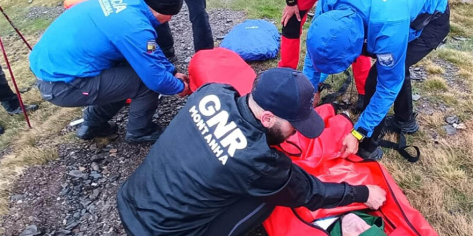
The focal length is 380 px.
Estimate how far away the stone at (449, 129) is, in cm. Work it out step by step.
Edges: (444, 129), (456, 129)
True size ≈ 12.6 cm
Apparent size = 456 - 444 = 12 px
Depth = focal length · true size / apparent size = 380 · 12.6 / 12 = 399.0 cm
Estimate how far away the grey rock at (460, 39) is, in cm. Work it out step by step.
Edges: (452, 38), (469, 39)
True size ≈ 26.1 cm
Apparent size = √((469 - 452)² + (39 - 38)²) = 17 px
Depth = focal length · true size / apparent size = 380 · 26.1 / 17 = 583.4 cm
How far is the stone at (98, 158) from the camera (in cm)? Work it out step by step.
Edges: (90, 158), (104, 158)
True size ≈ 14.0 cm
Apparent size = 104 - 90 = 14 px
Depth = focal length · true size / apparent size = 380 · 14.0 / 14 = 380.0 cm
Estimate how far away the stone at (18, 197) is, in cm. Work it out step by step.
Edges: (10, 197), (23, 197)
True size ≈ 11.6 cm
Apparent size = 23 - 10 = 13 px
Depth = focal length · true size / apparent size = 380 · 11.6 / 13 = 339.1 cm
